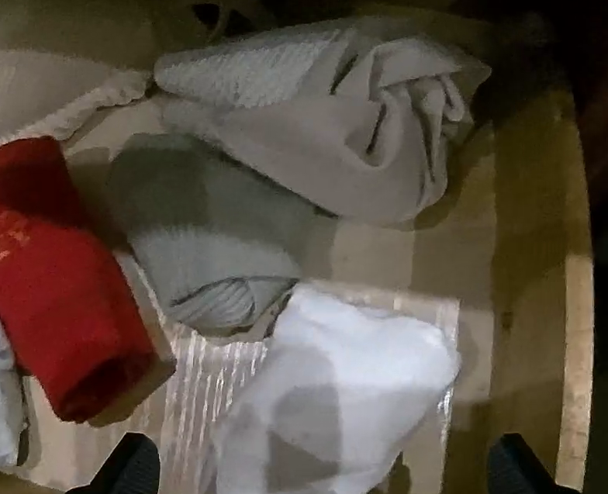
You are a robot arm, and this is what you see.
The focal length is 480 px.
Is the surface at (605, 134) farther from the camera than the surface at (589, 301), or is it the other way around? The surface at (605, 134)
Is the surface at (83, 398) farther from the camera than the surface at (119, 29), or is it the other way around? The surface at (119, 29)
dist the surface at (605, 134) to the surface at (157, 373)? 20.2 cm
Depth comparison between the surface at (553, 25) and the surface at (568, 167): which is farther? The surface at (553, 25)
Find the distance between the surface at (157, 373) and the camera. 19.0 cm
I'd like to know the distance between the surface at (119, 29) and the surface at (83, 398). 17.1 cm
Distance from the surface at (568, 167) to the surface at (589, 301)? 4.6 cm
